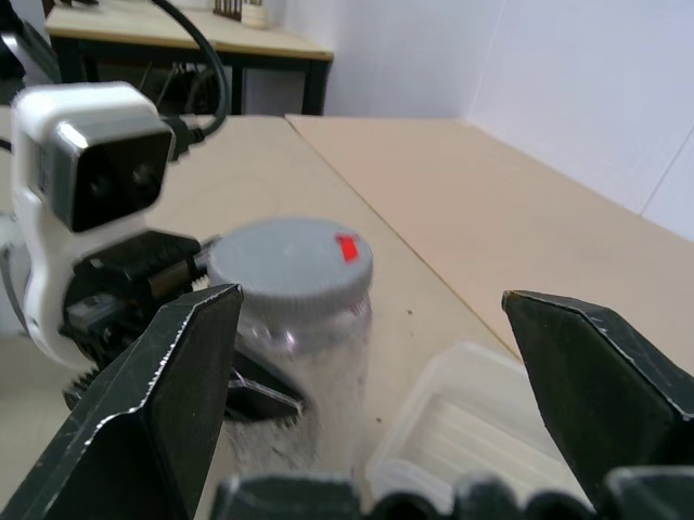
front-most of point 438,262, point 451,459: point 451,459
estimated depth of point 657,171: 54.2 centimetres
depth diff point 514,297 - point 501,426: -15.9 centimetres
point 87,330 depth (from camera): 14.8 centimetres
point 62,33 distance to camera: 93.3 centimetres
